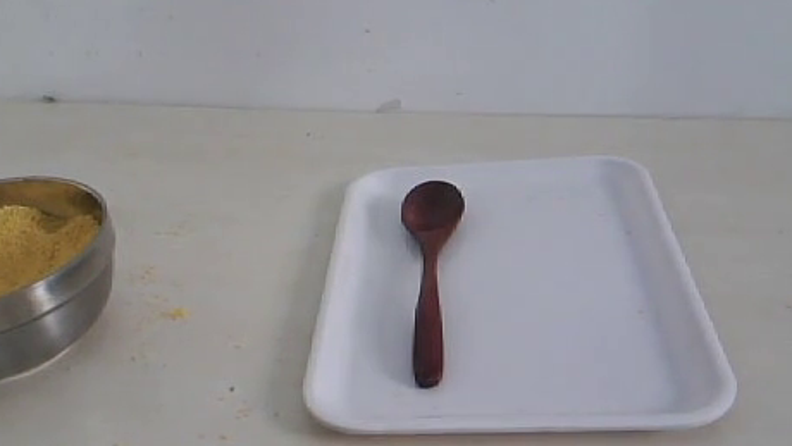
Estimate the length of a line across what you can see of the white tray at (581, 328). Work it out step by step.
Physical size ≈ 19.6 cm
Opposite edges: (322, 299), (695, 291)
Apparent size = √((695 − 322)² + (299 − 291)²) = 373 px
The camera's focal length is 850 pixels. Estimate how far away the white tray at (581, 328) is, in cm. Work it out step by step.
Distance = focal length × physical size / apparent size = 850 × 19.6 / 373 = 44.7 cm
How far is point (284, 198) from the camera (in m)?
0.587
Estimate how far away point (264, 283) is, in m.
0.502
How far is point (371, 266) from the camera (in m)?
0.504
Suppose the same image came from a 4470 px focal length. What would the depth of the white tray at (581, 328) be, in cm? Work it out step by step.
Distance = focal length × physical size / apparent size = 4470 × 19.6 / 373 = 234.9 cm
